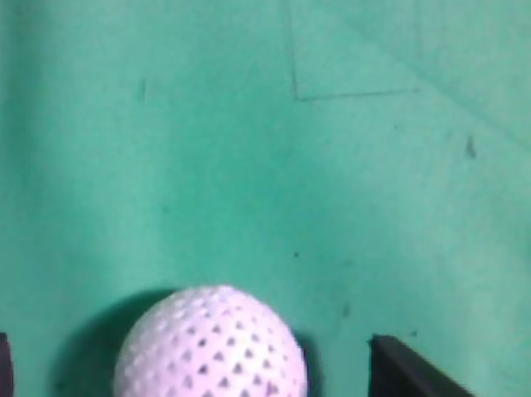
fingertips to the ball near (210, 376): 1.2 centimeters
